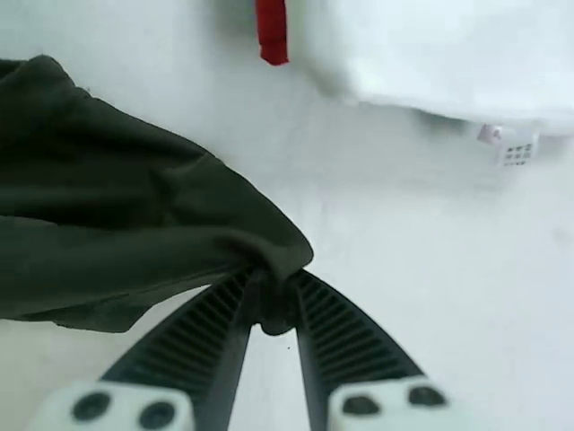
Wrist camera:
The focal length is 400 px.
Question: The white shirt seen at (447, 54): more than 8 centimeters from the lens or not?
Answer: Yes

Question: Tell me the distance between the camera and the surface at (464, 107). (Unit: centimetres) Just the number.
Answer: 11.3

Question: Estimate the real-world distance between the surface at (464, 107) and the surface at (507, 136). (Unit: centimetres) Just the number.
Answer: 4.6

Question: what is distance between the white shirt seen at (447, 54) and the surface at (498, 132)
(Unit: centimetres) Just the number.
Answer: 6.1

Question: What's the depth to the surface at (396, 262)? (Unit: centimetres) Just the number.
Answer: 18.7

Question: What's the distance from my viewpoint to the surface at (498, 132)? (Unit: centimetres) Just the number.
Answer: 15.4

